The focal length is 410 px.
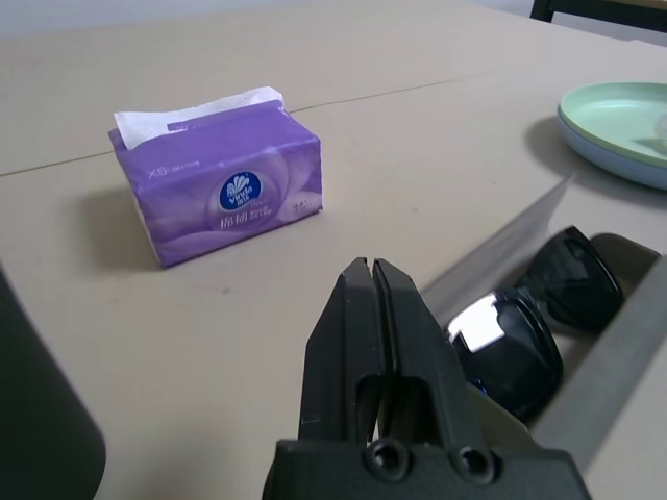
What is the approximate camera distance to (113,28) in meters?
0.735

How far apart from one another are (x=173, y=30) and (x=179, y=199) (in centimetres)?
63.6

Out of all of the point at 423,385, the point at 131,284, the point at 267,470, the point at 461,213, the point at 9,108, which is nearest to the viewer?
the point at 423,385

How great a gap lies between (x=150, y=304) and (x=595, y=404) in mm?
230

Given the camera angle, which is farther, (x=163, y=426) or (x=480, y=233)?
(x=480, y=233)

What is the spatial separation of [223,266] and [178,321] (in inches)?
1.89

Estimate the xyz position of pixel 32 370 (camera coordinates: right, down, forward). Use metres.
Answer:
(-0.092, 0.036, 0.124)

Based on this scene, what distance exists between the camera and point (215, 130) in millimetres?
260

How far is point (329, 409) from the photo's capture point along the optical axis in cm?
7.1

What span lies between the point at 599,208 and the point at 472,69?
12.41 inches

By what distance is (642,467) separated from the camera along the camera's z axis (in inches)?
6.73

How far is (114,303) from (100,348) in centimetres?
3.2

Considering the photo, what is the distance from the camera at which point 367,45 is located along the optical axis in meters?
0.629

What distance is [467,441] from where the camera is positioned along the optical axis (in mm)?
67

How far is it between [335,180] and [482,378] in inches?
8.11

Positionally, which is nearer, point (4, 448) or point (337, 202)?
point (4, 448)

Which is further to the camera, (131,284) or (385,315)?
(131,284)

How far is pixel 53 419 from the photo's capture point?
13.4cm

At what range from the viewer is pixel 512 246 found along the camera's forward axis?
0.244 m

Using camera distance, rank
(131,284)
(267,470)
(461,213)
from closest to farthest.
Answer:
(267,470) → (131,284) → (461,213)

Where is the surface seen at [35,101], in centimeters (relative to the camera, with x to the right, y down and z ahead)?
(-34.9, -17.8, 47.6)

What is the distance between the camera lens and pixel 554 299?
222mm

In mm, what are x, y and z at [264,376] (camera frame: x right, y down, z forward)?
(-34, 62, 204)
